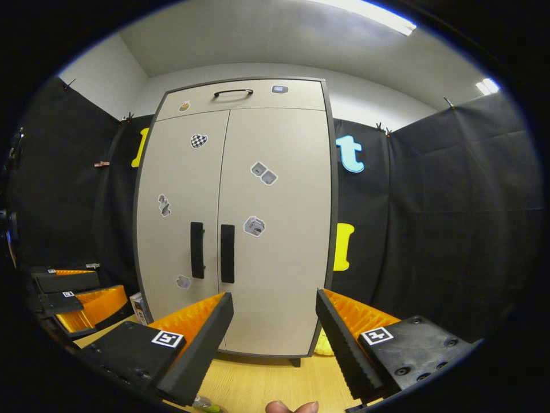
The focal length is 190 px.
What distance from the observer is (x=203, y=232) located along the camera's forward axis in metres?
0.40

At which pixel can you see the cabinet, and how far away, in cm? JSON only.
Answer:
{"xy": [258, 229], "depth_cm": 39.5}

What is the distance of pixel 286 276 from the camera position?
0.39 meters

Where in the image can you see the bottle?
(207, 406)

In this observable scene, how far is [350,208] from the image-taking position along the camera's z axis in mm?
1042

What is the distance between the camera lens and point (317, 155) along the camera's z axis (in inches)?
15.93

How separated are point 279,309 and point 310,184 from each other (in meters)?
0.34

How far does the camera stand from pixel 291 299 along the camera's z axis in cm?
38.2

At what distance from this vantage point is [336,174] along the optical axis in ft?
1.31

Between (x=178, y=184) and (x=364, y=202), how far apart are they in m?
1.03

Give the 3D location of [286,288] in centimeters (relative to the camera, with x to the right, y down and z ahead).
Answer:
(2.8, 21.3, 38.4)

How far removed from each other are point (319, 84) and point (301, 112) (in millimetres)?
162

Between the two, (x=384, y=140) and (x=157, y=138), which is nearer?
(x=157, y=138)

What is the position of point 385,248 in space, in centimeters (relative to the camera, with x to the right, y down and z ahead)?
(73.9, 31.1, 103.3)

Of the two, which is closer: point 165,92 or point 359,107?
point 165,92

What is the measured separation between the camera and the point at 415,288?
0.72 meters

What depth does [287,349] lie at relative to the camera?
0.37 meters

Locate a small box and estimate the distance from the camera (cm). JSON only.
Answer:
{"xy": [137, 307], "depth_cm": 42.9}

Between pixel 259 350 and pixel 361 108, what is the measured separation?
5.795 feet

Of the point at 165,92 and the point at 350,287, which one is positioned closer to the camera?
the point at 165,92
